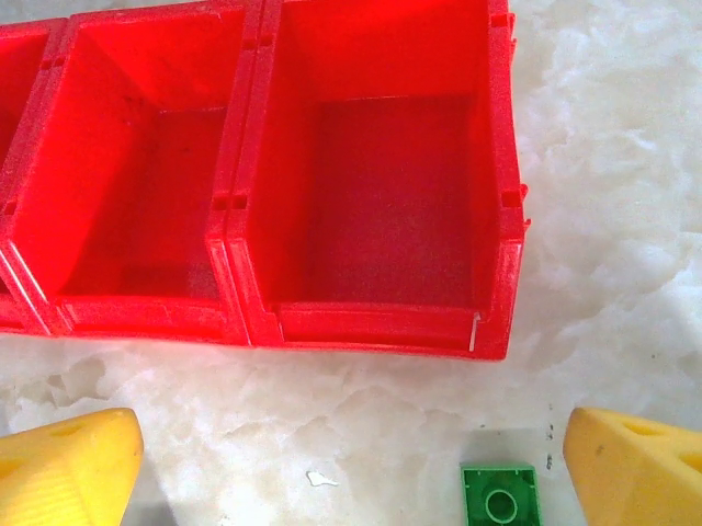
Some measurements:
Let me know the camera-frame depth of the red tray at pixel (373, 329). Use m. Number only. 0.204
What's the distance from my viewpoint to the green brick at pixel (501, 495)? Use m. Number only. 0.188
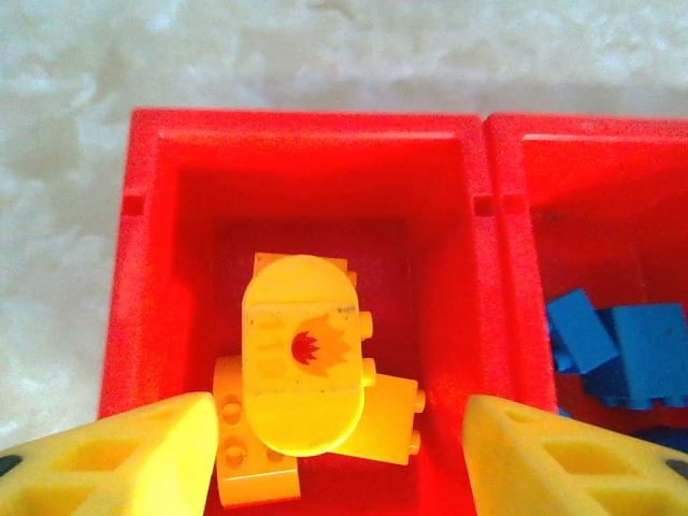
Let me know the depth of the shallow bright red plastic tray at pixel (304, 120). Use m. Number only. 0.142
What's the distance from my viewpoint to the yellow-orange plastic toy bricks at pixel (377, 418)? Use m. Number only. 0.163
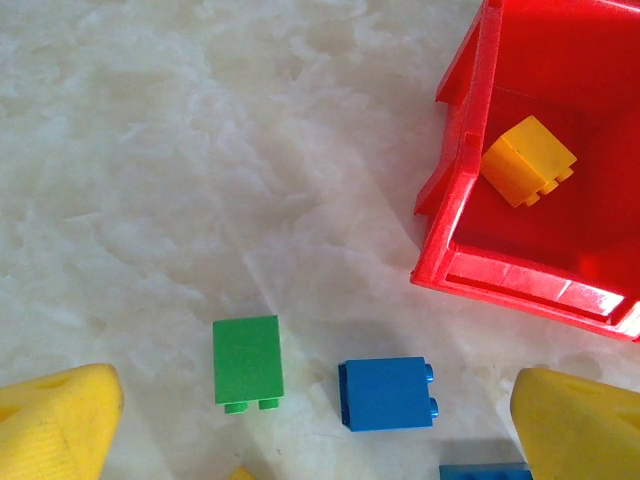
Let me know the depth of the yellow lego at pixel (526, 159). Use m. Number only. 0.226
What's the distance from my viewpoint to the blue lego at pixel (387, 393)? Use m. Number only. 0.184
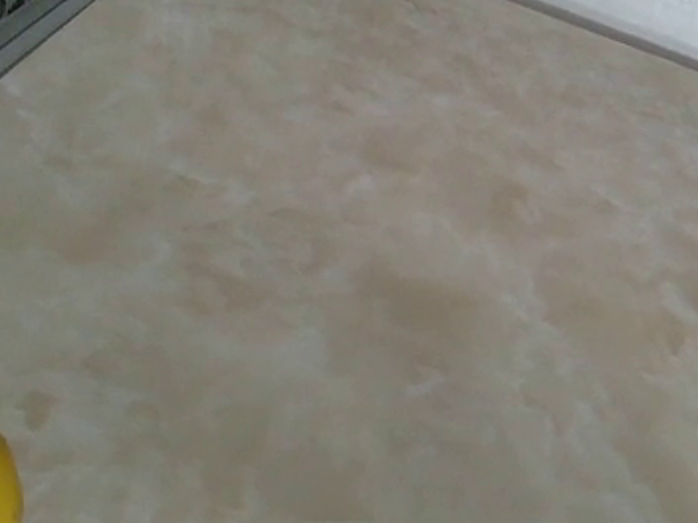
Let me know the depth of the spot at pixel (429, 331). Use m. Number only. 0.318
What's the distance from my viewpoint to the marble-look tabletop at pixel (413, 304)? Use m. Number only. 0.326
